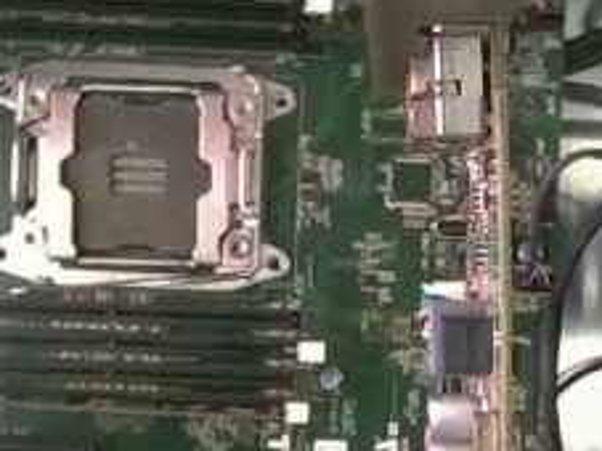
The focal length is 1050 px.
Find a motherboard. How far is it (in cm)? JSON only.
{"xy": [99, 301], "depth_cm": 35.6}
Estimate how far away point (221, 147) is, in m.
0.354
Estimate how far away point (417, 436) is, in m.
0.364
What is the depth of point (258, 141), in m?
0.354
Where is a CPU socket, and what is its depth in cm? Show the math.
Location: (133, 155)
Opposite edges: (15, 168), (261, 180)
Apparent size = sqrt((261 - 15)**2 + (180 - 168)**2) = 246 px
Real size ~ 8.3 cm
Distance = focal length * real size / apparent size = 1050 * 8.3 / 246 = 35.4 cm
